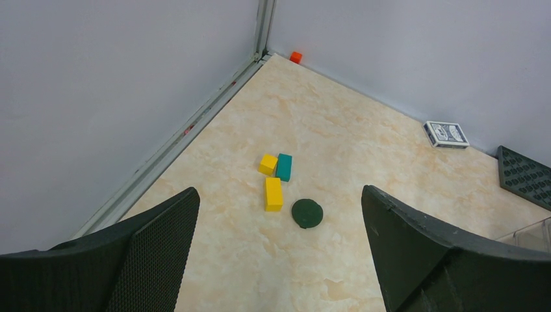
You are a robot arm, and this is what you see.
- When the dark green round disc is moved to the teal block @ column 284, row 158, is the motion up or down in the image? Format: JSON
- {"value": "up"}
- Does the dark green round disc measure over 100 mm across? Format: JSON
- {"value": false}
